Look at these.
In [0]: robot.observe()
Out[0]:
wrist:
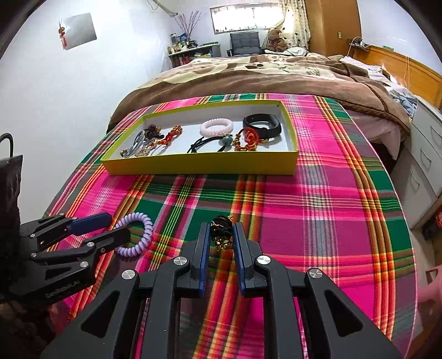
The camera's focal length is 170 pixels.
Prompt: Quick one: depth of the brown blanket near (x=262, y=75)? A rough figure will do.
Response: Close to 72 centimeters.

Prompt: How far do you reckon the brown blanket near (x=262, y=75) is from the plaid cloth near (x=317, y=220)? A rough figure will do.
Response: Around 84 centimeters.

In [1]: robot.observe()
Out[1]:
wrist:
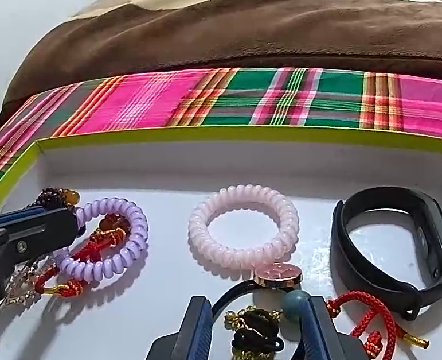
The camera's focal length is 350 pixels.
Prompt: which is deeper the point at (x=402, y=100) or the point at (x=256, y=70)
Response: That's the point at (x=256, y=70).

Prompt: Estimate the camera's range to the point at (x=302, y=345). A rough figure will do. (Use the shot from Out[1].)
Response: Approximately 12 centimeters.

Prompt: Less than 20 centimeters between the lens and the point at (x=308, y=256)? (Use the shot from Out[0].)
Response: yep

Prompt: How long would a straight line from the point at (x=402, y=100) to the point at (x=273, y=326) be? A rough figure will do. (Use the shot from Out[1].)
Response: approx 20 centimeters

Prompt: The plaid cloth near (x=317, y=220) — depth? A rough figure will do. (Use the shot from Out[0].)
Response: I'd say 14 centimeters.

